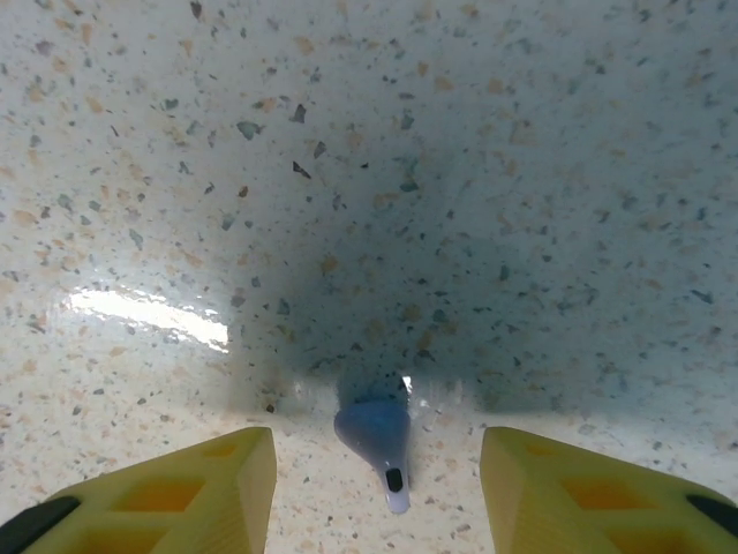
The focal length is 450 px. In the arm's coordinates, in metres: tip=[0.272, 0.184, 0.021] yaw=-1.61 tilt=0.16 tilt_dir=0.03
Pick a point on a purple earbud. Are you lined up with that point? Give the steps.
Purple earbud: at (374, 433)
Going straight down, the gripper lands at: (377, 449)
Offset right in the image ≈ -0.001 m
Offset up in the image ≈ 0.003 m
Image right, in the arm's axes = (cos(yaw), sin(yaw)) = (cos(-1.61), sin(-1.61)) = (-0.039, -0.999)
Image up, in the arm's axes = (-sin(yaw), cos(yaw)) = (0.999, -0.039)
Move = offset right × image right + offset up × image up = -0.001 × (-0.039, -0.999) + 0.003 × (0.999, -0.039) = (0.003, 0.001) m
Target = tip + move = (0.272, 0.184) + (0.003, 0.001) = (0.275, 0.185) m
Distance to move = √(0.003² + 0.001²) = 0.003 m
Lined up (within 0.02 m)? 0.003 < 0.02, so yes
